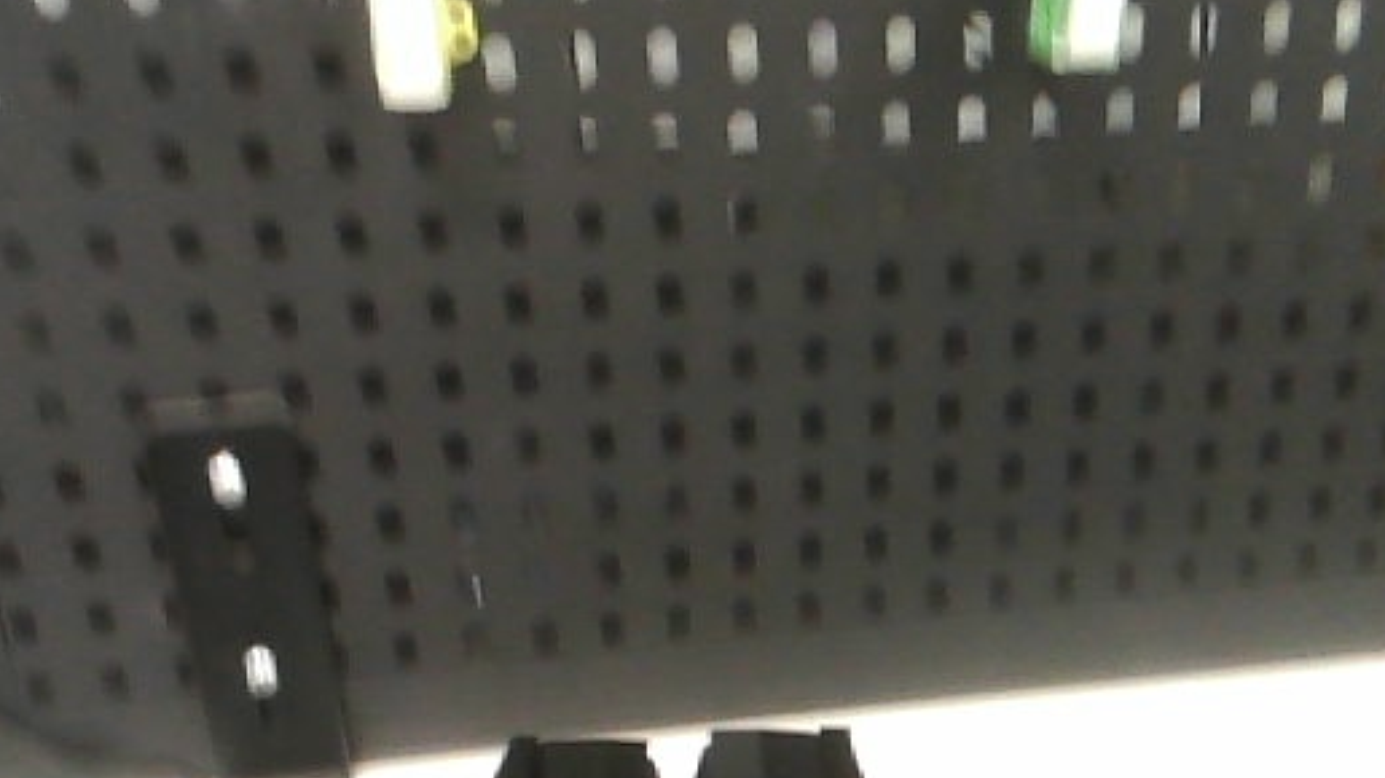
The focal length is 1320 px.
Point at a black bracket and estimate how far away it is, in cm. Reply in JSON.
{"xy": [226, 457], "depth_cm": 28.1}
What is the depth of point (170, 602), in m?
0.296
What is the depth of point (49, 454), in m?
0.278
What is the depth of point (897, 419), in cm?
30.1
